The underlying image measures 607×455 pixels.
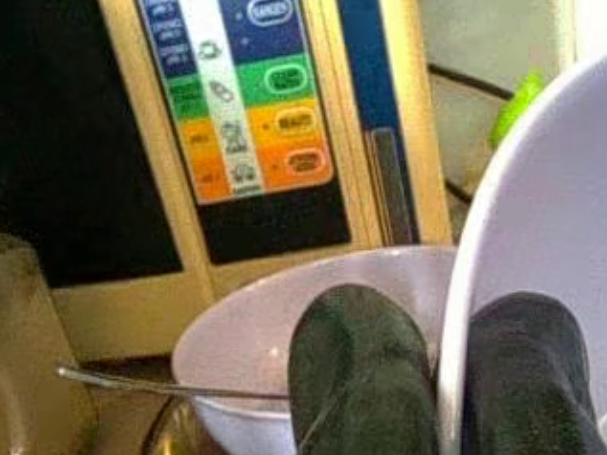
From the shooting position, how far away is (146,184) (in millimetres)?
378

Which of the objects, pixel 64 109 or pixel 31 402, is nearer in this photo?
pixel 31 402

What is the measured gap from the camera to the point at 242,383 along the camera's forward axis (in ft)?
1.025

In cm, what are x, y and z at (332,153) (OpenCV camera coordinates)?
(1.4, -3.3, 36.3)

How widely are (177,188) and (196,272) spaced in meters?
0.043

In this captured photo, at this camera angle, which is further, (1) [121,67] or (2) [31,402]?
(1) [121,67]

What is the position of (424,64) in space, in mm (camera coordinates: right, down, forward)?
(55, -74, 358)

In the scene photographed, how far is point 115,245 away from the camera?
0.390 meters

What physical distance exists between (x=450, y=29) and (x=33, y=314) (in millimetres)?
310

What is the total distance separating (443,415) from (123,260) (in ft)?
1.083

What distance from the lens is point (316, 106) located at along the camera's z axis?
1.173 ft

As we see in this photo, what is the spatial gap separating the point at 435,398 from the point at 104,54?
314 millimetres

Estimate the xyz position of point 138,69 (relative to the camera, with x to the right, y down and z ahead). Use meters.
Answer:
(-0.072, -0.069, 0.362)

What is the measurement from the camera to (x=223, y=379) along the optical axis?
30.8 cm

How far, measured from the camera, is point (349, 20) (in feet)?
1.130

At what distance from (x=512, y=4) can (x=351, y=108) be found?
7.56 inches

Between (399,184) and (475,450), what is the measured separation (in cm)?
29.9

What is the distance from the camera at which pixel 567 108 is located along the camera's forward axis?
10.9cm

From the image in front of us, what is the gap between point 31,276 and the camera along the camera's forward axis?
1.113 feet

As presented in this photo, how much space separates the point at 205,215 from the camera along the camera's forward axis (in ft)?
1.242

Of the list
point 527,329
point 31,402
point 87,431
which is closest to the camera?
point 527,329

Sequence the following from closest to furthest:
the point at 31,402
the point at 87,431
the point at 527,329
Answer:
the point at 527,329 < the point at 31,402 < the point at 87,431

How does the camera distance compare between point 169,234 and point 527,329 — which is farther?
point 169,234
